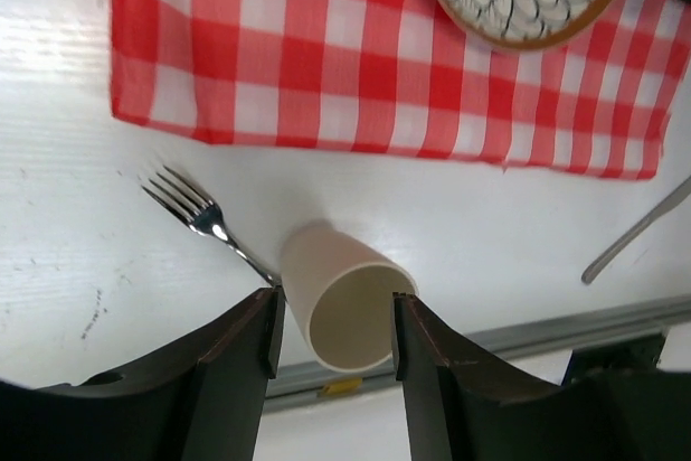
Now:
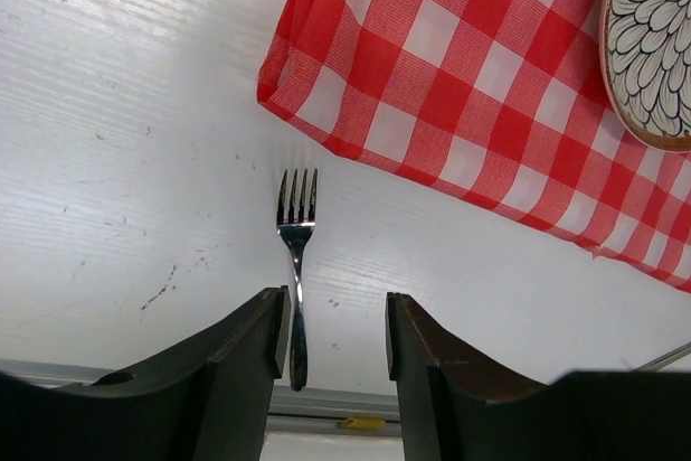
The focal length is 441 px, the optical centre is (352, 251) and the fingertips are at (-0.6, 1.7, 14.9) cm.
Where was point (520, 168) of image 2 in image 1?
[397, 107]
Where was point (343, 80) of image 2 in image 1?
[188, 72]
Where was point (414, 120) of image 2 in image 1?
[276, 91]
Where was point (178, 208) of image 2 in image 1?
[81, 236]
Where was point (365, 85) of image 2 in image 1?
[215, 72]
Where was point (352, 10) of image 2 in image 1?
[171, 4]
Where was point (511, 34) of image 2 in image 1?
out of view
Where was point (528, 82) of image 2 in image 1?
[379, 23]
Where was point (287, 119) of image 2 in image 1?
[145, 124]
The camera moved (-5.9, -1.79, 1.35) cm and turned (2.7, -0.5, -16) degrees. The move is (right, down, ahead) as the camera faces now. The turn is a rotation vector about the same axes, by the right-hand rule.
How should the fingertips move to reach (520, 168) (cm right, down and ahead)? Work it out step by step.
Match in image 1: (397, 107)
Lens distortion: small
Corrected for the turn = (397, 107) rotated by (-2.7, 0.5, 16) degrees = (435, 147)
Parallax in x = 435 - 520 = -85 px
Pixels from centre = 435 - 352 = 83 px
Depth = (focal length * move right - pixels from centre * move ahead) / parallax = (441 * (-5.9) - 83 * 1.35) / (-85) = (-2601.9 - 112.05) / (-85) = -2713.95 / (-85) = 31.9 cm
Right of the camera = (x - centre x) * depth / focal length = (520 - 352) * 31.9 / 441 = 12.2 cm
Down from the camera = (y - centre y) * depth / focal length = (168 - 251) * 31.9 / 441 = -6.0 cm
From the fingertips = (right, down, depth) - fingertips = (12.2, -6.0, 31.9) - (-0.6, 1.7, 14.9) = (12.8, -7.7, 17.0) cm
Would closing now pinch that exact spot? no
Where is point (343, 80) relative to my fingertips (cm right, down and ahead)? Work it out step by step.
Match in image 1: (188, 72)
Lens distortion: small
Corrected for the turn = (188, 72) rotated by (-2.7, 0.5, 16) degrees = (247, 59)
Parallax in x = 247 - 343 = -96 px
Pixels from centre = 247 - 352 = -105 px
Depth = (focal length * move right - pixels from centre * move ahead) / parallax = (441 * (-5.9) - (-105) * 1.35) / (-96) = (-2601.9 - (-141.75)) / (-96) = -2460.15 / (-96) = 25.6 cm
Right of the camera = (x - centre x) * depth / focal length = (343 - 352) * 25.6 / 441 = -0.5 cm
Down from the camera = (y - centre y) * depth / focal length = (80 - 251) * 25.6 / 441 = -9.9 cm
From the fingertips = (right, down, depth) - fingertips = (-0.5, -9.9, 25.6) - (-0.6, 1.7, 14.9) = (0.1, -11.6, 10.7) cm
Would closing now pinch that exact spot? no
